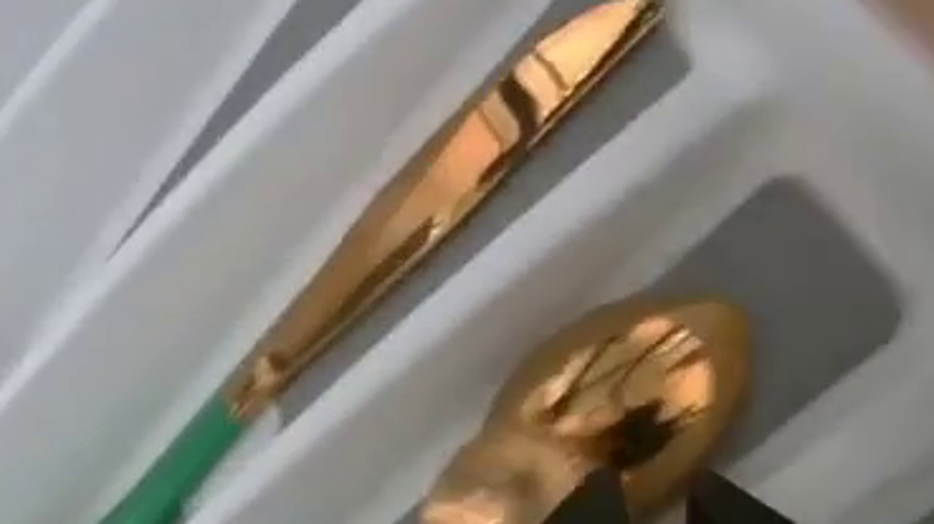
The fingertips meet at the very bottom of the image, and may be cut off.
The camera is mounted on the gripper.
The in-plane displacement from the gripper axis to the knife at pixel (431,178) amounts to 0.043 m to the left and 0.034 m up.
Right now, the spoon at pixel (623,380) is 0.030 m from the gripper tips.
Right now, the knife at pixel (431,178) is 0.090 m from the gripper tips.
